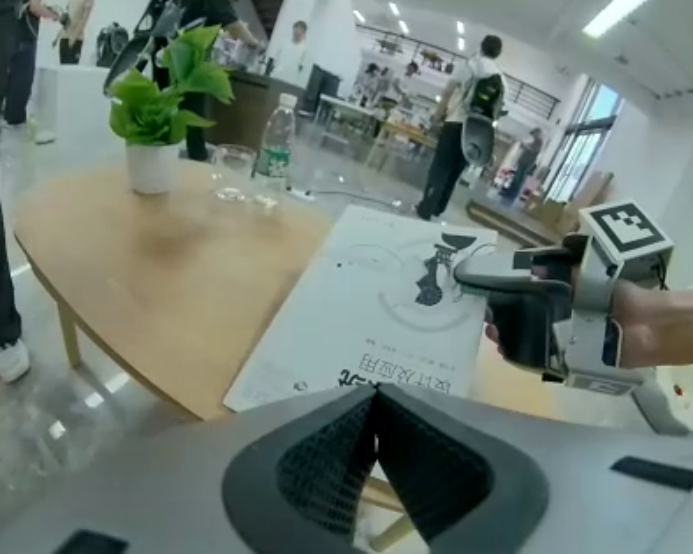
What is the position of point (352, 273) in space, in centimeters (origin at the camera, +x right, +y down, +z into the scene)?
(0.6, -0.3, 27.4)

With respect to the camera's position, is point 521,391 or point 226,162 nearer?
point 521,391

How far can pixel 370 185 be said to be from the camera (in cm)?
298.0

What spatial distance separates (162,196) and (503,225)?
376.3 cm

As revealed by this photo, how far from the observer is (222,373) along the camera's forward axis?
24.3cm

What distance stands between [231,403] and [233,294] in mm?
144

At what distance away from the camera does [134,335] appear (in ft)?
0.77

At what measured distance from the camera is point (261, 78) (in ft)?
5.20

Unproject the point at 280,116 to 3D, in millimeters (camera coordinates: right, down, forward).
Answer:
(-135, -308, 461)

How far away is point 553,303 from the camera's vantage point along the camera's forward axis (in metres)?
0.18

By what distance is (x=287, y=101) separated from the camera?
0.45 metres

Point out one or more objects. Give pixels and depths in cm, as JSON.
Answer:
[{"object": "book", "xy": [370, 310], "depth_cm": 25.0}, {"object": "potted plant", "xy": [159, 116], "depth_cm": 36.5}]

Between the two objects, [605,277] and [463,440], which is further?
[605,277]

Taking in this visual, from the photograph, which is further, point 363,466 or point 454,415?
point 363,466

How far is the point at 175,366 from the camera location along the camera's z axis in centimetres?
23.0

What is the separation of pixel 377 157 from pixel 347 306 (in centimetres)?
402.6

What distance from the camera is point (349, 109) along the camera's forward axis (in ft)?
12.13

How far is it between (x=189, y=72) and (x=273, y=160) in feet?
0.76
